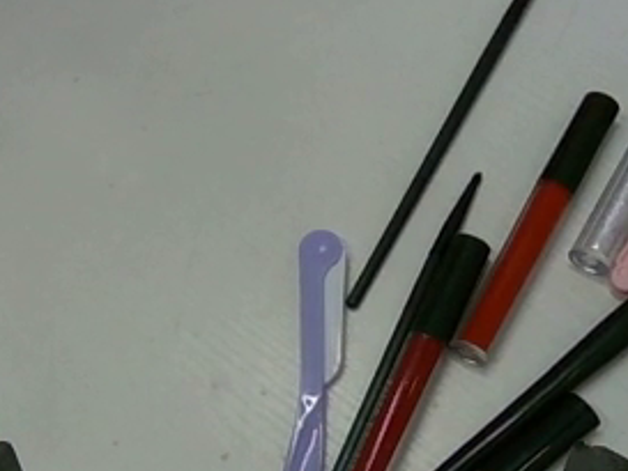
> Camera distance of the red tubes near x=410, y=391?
11.1 inches
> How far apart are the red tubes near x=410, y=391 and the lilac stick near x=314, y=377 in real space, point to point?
1.3 inches
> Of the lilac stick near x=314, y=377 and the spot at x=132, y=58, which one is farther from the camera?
The spot at x=132, y=58
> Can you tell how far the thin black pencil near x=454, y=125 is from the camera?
13.0 inches
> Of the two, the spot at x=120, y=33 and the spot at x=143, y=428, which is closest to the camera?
The spot at x=143, y=428
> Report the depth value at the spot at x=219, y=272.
12.7 inches
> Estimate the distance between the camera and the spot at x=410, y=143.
13.1 inches
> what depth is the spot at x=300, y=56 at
14.1 inches
